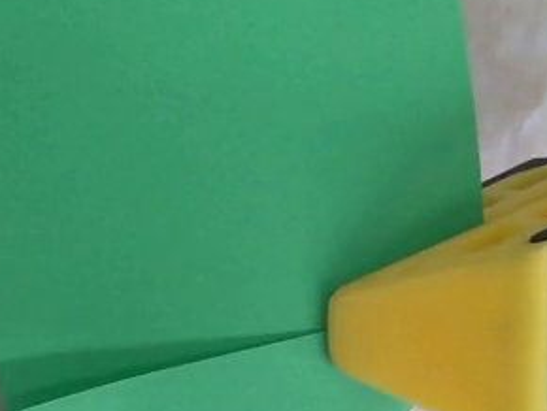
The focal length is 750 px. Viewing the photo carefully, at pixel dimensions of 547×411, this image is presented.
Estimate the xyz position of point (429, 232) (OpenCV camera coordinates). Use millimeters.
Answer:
(29, 6, 148)

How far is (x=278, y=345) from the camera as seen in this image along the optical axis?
0.14 m

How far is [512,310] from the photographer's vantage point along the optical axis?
10.8 centimetres

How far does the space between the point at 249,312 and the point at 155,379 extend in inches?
0.85

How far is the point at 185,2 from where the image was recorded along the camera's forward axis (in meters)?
0.14

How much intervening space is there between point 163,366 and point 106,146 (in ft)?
0.14

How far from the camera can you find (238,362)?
0.452ft

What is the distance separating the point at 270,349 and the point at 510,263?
0.159ft

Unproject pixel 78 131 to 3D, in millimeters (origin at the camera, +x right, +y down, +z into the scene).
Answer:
(-34, -13, 130)

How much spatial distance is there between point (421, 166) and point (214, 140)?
0.04 meters

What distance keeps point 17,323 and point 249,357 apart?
0.04 metres

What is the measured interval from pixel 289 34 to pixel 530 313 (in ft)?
0.21

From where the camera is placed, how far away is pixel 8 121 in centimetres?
12.7

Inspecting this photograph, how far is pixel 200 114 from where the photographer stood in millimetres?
136

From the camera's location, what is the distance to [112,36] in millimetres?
131

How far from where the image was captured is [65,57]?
0.424 ft

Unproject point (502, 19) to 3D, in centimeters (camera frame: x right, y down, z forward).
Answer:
(7.9, -6.4, 29.1)

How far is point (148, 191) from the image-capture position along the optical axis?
0.437 feet
